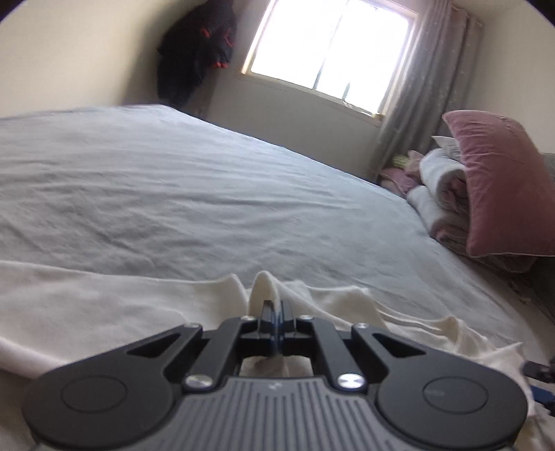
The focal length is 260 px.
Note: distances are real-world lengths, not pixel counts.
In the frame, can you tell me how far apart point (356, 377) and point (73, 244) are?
0.781ft

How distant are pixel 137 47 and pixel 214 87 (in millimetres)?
897

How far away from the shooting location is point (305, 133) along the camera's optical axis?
2.192 m

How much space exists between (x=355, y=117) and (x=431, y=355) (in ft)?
7.902

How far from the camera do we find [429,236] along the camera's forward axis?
738 millimetres

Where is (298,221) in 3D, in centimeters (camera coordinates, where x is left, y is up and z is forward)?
(-3.7, 3.4, 41.1)

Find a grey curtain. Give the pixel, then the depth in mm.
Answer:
(423, 83), 1650 mm

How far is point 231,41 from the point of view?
182.0 centimetres

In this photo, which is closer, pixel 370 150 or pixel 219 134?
pixel 219 134

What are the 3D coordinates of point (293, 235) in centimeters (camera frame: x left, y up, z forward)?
(-2.5, 1.0, 35.6)

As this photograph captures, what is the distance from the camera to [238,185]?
465 mm

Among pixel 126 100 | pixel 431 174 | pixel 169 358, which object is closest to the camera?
pixel 169 358

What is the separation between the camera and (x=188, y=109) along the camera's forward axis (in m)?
2.109

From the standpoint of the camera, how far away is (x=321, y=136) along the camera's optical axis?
217.2 cm

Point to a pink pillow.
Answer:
(503, 180)

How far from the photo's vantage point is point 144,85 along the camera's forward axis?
1.777m

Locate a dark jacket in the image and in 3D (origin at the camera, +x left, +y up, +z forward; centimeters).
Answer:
(198, 49), at (64.8, 162.8, 165.0)

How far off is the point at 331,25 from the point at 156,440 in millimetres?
2855

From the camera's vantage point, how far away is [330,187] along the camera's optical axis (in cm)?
76.3

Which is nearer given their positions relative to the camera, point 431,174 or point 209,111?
point 431,174

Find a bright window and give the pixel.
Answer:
[330,45]

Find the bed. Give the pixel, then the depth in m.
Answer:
[173,194], 0.336 m

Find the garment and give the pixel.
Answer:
[104, 312]
